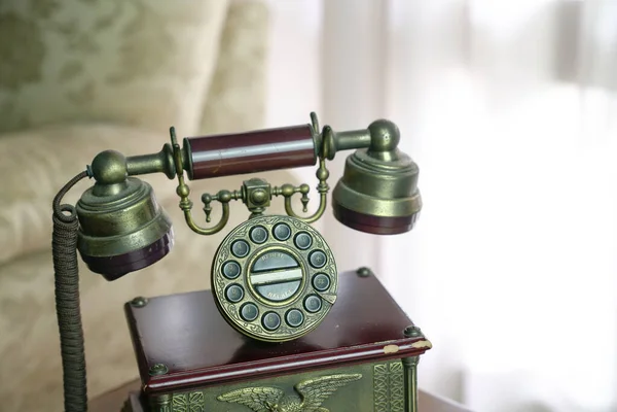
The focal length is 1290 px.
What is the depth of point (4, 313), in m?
1.083
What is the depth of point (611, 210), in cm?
108.7
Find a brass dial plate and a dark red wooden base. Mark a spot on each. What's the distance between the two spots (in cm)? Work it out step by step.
Brass dial plate: pixel (274, 278), depth: about 86.0 cm
Dark red wooden base: pixel (253, 361), depth: about 84.0 cm
Difference in the image plane: about 5.4 cm
Depth difference = 86.0 - 84.0 = 2.0 cm
Distance = sqrt(difference in the image plane^2 + depth difference^2) = sqrt(5.4^2 + 2.0^2) = 5.8 cm
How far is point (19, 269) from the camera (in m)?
1.109
